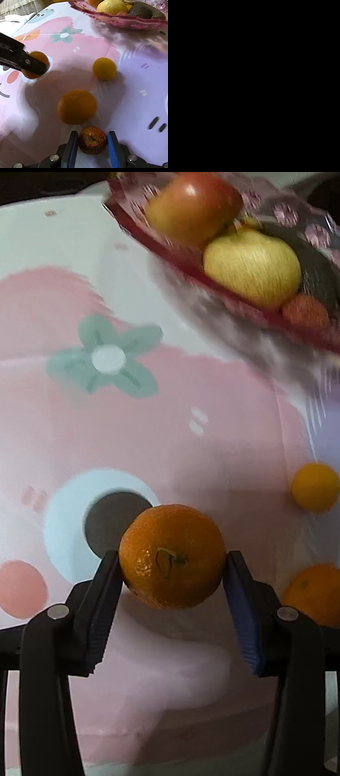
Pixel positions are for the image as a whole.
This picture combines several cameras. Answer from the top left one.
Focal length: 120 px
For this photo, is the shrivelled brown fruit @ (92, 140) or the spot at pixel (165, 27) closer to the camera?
The shrivelled brown fruit @ (92, 140).

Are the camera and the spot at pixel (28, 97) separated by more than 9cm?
Yes.

